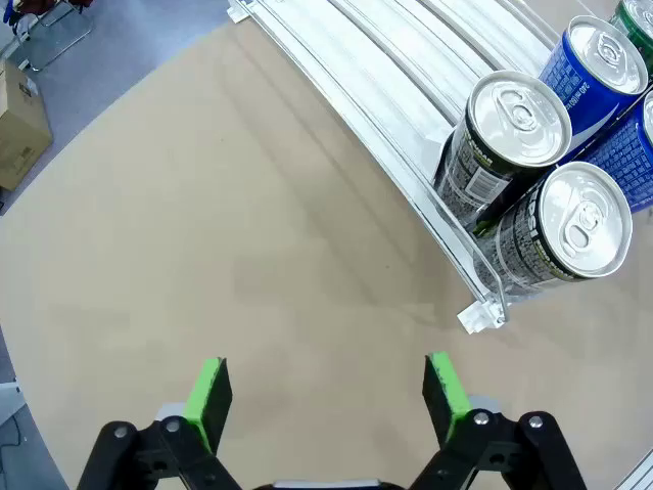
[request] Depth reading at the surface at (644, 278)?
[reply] Estimated at 9 inches.
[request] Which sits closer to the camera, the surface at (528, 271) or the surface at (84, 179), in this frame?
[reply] Should be the surface at (528, 271).
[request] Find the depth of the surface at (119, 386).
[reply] About 11 inches.
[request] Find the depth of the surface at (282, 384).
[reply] 10 inches or so.
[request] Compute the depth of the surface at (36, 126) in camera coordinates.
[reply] Maybe 51 inches.
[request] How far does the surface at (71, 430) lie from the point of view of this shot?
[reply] Its depth is about 11 inches.
